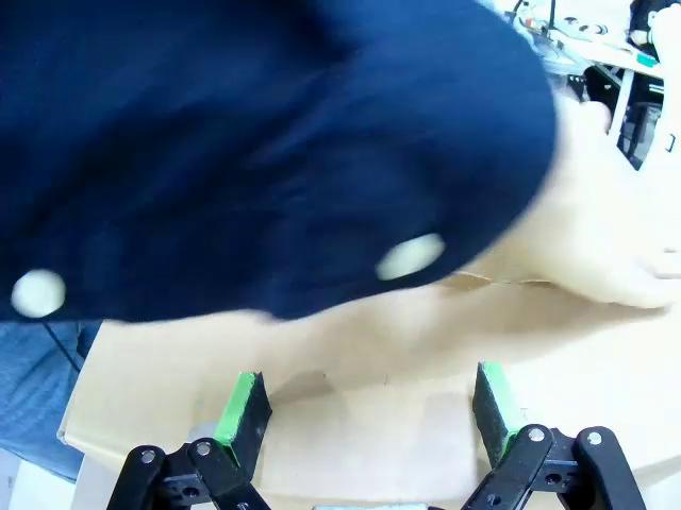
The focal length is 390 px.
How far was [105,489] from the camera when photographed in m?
0.211

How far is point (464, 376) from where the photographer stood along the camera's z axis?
254 millimetres

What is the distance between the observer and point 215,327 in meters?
0.304

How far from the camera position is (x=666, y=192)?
1.626ft

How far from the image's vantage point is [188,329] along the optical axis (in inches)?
11.96

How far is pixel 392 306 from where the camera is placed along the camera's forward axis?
30.3cm

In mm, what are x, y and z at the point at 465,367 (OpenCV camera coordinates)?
(89, 76, 259)

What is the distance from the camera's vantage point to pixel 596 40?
4.487 feet

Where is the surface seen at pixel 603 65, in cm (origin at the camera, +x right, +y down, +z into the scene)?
(130.8, -97.1, 142.0)

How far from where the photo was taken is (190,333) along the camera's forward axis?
302 mm

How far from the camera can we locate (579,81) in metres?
1.282
